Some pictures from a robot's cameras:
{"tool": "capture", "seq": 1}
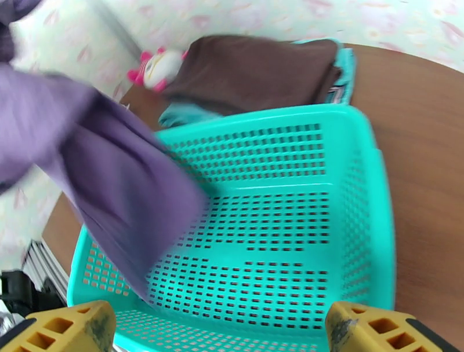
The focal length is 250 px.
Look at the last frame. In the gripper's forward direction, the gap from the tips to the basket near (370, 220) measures 7.9cm.
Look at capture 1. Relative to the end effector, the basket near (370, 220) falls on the right.
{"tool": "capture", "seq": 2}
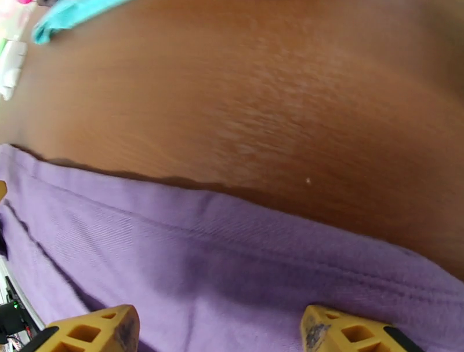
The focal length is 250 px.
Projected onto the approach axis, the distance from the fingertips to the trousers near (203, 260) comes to 2.4cm.
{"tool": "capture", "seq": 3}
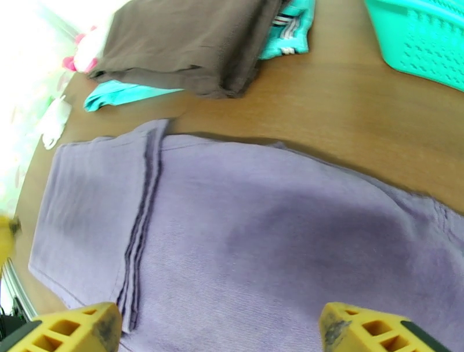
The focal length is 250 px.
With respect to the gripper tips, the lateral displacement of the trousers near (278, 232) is 3.5cm to the right.
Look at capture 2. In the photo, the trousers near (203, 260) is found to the left of the gripper.
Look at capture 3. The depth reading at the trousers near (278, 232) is 17.7cm.
